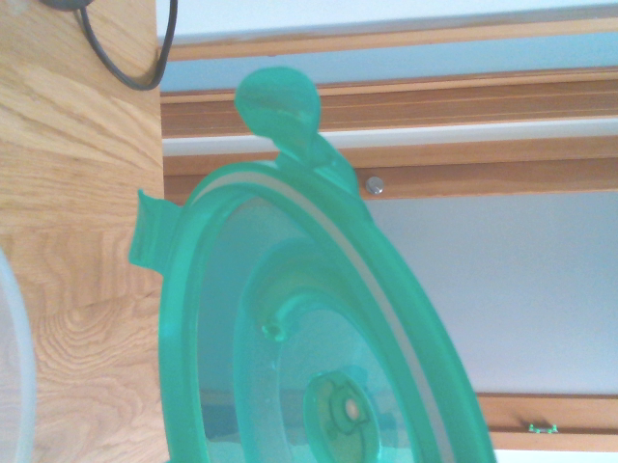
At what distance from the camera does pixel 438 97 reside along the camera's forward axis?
6.400 ft

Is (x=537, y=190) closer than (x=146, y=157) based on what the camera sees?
No

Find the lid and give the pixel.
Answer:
[319, 329]

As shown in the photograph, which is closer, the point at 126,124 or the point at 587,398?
the point at 126,124

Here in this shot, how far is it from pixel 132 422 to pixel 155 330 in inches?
3.26

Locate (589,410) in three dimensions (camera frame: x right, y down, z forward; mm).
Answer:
(1080, 715, 2286)

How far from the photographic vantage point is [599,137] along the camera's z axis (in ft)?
6.999

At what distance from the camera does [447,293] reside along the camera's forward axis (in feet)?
7.949

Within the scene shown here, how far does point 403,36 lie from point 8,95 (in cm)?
70.3

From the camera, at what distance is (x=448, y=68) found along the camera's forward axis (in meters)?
1.783

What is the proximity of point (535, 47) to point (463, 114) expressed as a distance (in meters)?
0.385

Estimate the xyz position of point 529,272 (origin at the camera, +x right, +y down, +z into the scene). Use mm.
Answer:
(854, 181, 2294)

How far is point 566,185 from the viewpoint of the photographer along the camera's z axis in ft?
7.200

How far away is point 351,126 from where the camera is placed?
2035mm

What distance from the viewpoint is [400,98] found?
1978mm

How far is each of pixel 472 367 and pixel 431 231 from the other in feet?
1.949

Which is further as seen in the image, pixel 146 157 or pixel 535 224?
pixel 535 224

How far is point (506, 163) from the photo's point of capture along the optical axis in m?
2.257
